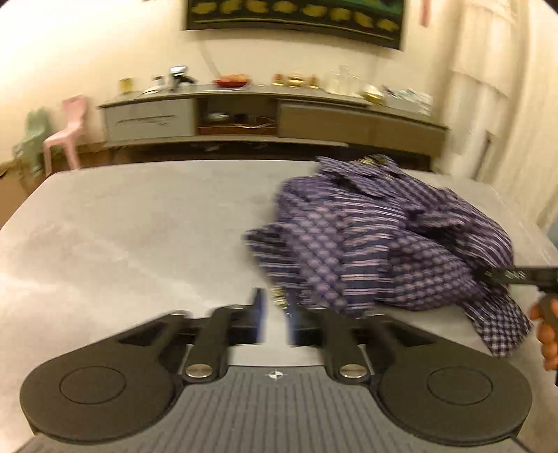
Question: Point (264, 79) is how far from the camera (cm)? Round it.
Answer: Roughly 155 centimeters.

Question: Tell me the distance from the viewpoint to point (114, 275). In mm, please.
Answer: Its depth is about 266 millimeters.

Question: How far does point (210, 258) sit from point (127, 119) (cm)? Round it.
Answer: Roughly 149 centimeters in a straight line.

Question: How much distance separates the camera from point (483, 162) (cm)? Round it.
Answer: 147 centimeters or so.

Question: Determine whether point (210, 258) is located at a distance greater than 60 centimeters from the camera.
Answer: Nope

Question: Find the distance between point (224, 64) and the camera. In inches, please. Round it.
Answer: 57 inches, roughly.

